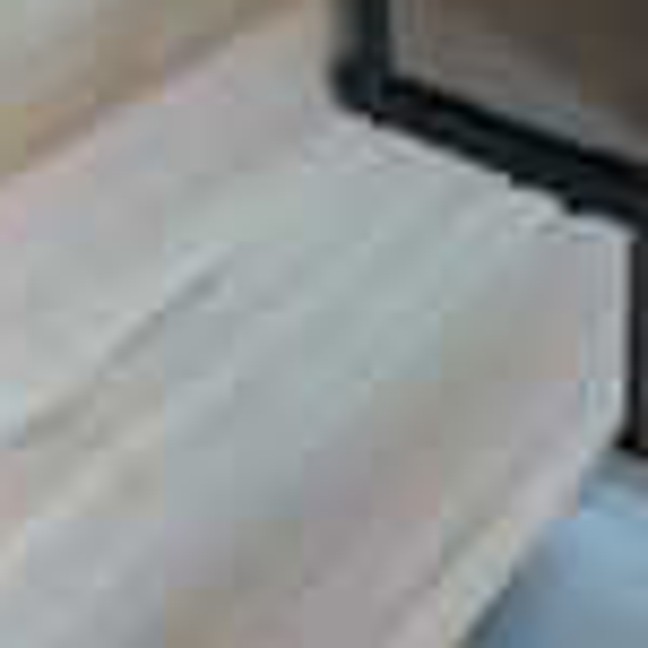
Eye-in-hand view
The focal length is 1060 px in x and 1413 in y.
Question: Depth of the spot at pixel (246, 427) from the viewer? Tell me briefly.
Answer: Looks like 0.542 m.

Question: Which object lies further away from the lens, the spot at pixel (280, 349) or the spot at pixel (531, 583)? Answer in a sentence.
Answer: The farther one is the spot at pixel (531, 583).

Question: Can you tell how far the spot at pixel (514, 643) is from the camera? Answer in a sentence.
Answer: I'd say 0.790 m.

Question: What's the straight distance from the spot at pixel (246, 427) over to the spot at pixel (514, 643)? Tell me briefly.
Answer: roughly 0.333 m

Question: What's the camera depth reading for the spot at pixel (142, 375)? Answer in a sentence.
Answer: It's 0.484 m away.

